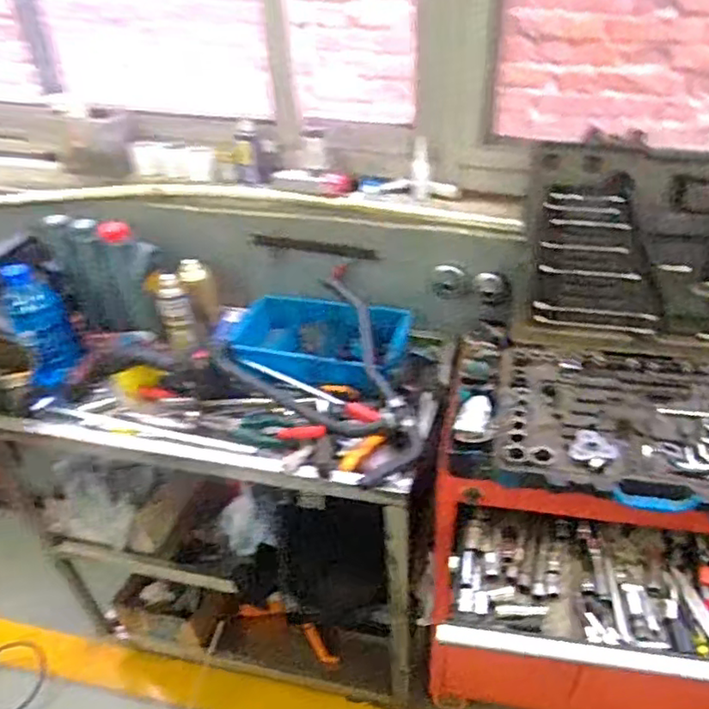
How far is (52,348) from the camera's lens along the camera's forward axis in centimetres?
135.9

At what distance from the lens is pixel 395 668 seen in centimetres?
138.5

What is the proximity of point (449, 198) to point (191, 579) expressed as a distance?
1.019 meters

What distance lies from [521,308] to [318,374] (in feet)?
1.380

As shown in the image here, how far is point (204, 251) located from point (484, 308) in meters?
0.644

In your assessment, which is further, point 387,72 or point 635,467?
point 387,72

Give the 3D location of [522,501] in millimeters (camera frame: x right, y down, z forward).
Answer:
(282, 249, 1016)

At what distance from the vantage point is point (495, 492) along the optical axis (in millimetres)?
1032

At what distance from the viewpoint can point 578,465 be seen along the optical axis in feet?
3.185

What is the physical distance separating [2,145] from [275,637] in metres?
1.290

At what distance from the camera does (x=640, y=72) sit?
6.507 ft

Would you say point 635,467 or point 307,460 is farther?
point 307,460

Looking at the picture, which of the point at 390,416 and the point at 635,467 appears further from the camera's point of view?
the point at 390,416

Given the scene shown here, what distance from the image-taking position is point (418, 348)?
1.384 meters

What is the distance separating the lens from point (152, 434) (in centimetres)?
124.3

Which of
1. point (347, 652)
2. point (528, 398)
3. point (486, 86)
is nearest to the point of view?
point (528, 398)

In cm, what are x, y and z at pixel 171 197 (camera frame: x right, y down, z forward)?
(-37.8, -30.5, 147.6)

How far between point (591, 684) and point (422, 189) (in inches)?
51.27

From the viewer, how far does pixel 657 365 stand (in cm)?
119.3

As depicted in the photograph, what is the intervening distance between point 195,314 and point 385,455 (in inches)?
22.90

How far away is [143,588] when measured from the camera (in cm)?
166.6

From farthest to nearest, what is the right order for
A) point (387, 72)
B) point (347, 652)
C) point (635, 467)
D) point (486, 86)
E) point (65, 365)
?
point (387, 72)
point (347, 652)
point (65, 365)
point (486, 86)
point (635, 467)

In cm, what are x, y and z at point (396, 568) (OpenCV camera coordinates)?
(8.1, 41.7, 116.5)
